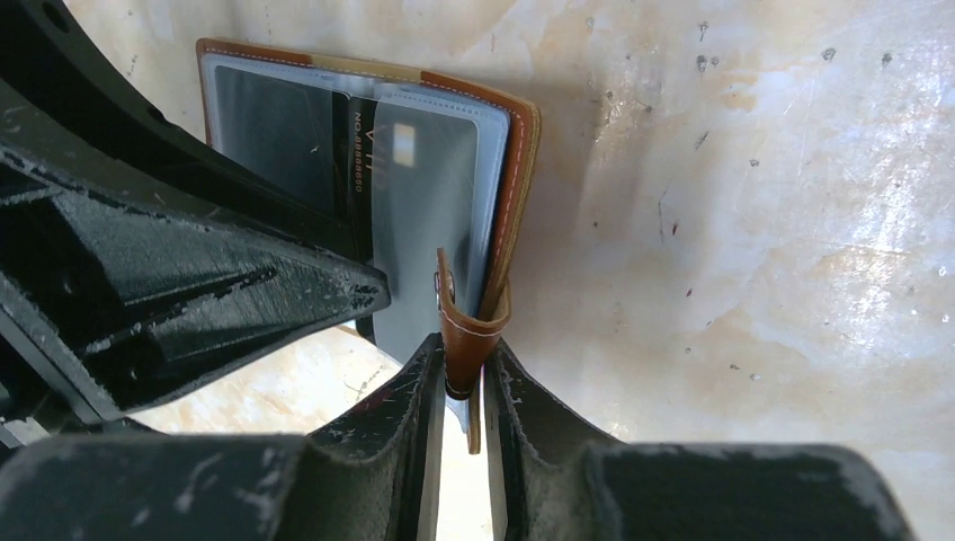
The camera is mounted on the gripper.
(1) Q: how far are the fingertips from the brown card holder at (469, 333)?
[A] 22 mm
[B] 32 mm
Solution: [B] 32 mm
